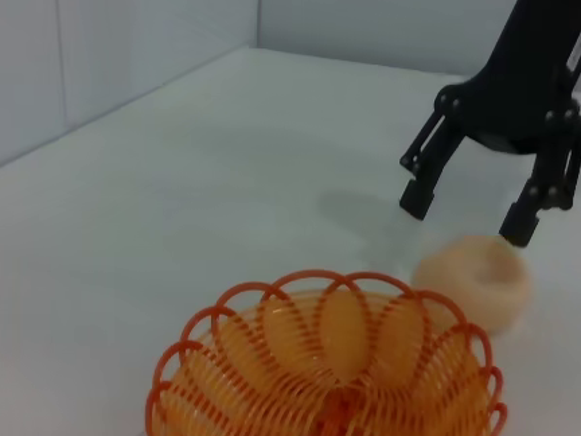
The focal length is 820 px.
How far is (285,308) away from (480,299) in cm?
10.8

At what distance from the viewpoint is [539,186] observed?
44.8cm

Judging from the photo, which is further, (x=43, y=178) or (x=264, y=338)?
(x=43, y=178)

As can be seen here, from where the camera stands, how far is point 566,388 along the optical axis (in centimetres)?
41.9

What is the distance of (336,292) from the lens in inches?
16.50

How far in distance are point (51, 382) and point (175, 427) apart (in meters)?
0.09

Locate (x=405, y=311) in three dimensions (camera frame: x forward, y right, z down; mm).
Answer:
(414, 57, 47)

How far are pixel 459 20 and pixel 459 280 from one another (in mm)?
523

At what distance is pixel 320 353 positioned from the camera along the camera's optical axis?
0.41 m

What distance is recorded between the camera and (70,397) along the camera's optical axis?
1.244 ft

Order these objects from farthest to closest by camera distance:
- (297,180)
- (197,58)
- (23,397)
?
(197,58) → (297,180) → (23,397)

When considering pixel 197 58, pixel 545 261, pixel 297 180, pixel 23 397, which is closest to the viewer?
pixel 23 397

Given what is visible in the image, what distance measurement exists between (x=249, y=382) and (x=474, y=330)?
0.11 metres

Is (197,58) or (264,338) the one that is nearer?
(264,338)

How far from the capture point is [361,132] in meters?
0.74

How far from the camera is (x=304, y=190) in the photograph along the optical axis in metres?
0.62

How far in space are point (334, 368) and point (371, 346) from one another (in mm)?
25

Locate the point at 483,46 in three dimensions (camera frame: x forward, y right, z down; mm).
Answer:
(901, 205, -183)

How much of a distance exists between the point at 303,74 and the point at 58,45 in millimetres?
322

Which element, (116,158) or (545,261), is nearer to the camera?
(545,261)

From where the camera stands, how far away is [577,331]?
46.8cm

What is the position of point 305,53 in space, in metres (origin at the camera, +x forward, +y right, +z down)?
(0.973, 0.018, -0.194)

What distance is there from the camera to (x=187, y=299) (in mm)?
465
